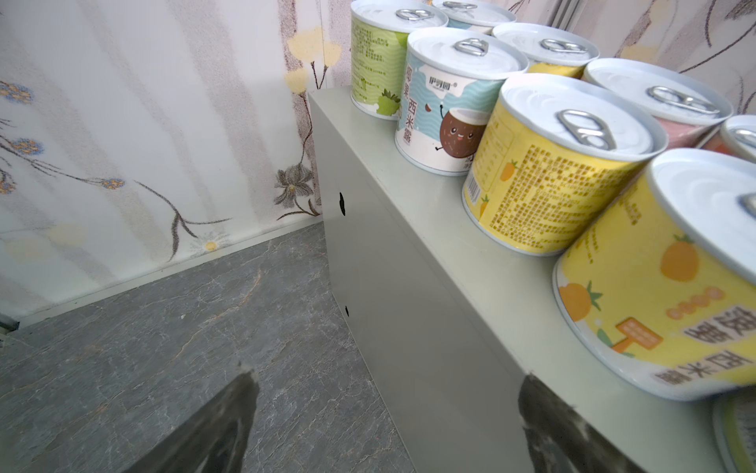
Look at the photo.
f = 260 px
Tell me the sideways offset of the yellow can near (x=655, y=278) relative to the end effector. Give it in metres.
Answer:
0.093 m to the right
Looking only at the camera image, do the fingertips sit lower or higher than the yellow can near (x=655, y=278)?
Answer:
lower
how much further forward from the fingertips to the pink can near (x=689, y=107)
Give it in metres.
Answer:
~0.093 m
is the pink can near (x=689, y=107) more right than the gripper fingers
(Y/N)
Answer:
Y
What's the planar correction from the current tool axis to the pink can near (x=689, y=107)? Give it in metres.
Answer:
0.167 m to the right and 0.081 m up
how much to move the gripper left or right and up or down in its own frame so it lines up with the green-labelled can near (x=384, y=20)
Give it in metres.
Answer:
0.001 m to the right and 0.129 m up
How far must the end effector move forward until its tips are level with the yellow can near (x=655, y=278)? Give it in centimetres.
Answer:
~1.2 cm
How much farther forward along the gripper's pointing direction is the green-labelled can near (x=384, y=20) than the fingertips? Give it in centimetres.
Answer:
~16.4 cm
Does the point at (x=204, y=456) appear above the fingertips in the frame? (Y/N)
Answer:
N
